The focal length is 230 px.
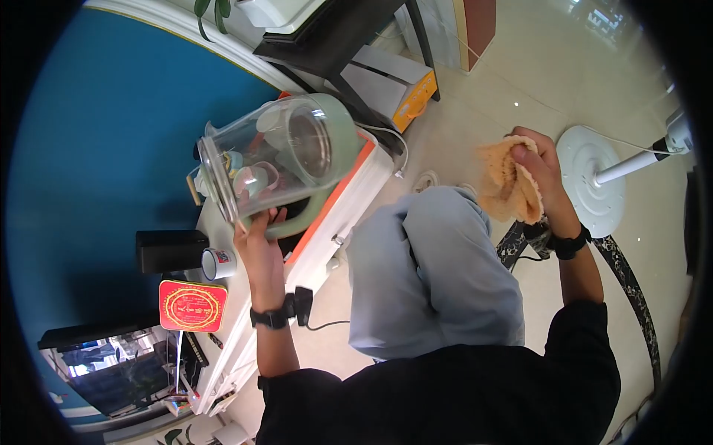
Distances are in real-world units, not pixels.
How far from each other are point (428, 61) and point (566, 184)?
0.646 m

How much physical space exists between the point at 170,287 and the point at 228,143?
402 mm

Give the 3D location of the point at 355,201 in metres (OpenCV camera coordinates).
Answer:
(0.008, -0.067, 0.645)

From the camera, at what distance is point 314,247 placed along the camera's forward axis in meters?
0.633

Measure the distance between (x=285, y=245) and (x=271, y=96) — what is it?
0.440 m

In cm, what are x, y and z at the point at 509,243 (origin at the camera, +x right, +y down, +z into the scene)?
(55.0, 6.5, 66.7)

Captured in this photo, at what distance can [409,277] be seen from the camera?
13.49 inches

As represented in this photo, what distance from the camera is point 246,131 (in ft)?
1.809

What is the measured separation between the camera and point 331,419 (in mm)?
800

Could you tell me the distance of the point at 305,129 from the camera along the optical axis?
31.4cm

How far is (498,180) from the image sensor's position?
198 mm

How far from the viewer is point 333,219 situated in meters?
0.606

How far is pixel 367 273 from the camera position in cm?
33.0

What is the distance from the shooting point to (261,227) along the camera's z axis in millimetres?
307

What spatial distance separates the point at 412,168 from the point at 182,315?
2.977ft

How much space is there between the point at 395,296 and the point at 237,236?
0.840 ft

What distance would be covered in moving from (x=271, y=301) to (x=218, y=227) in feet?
1.238

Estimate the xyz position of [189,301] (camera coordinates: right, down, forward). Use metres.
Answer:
(-0.434, 0.202, 0.466)
